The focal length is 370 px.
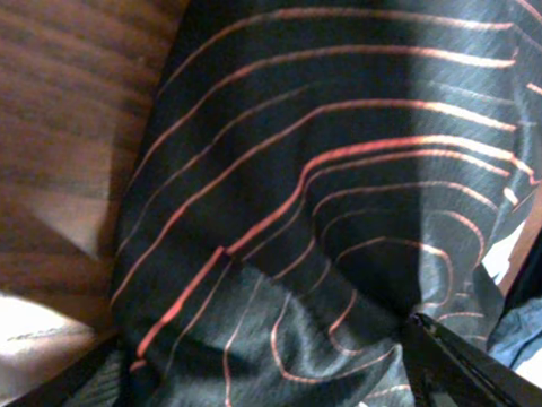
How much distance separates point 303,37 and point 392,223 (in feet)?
0.148

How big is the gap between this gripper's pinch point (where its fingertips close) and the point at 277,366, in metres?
0.012

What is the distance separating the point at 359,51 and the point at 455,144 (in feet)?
0.103

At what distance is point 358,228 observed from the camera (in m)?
0.086

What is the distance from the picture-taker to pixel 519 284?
0.537m

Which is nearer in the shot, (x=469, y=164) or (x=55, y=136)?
(x=55, y=136)

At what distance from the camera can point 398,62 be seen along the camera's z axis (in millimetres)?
77

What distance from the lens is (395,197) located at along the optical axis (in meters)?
0.083

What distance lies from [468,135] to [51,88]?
87mm

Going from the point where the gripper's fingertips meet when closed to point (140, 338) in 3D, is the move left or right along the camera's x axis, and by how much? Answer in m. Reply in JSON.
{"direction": "left", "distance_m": 0.030}

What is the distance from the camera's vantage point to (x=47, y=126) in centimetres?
6.5

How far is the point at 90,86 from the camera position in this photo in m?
0.067

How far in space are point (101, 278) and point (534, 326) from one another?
0.675 metres

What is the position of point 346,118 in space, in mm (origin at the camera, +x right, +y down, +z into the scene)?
(16, -18, 79)

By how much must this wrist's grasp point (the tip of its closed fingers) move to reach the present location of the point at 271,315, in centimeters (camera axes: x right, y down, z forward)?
(-0.2, -0.9, -1.3)

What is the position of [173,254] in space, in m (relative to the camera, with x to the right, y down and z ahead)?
(-0.021, 0.011, 0.078)

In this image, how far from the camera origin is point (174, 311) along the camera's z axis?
7.9cm

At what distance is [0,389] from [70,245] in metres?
0.033

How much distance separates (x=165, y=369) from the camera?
0.078 meters

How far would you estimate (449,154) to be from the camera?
0.084 m

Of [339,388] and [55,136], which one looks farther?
[339,388]

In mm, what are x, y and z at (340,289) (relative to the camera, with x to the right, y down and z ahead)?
(16, 20, 86)
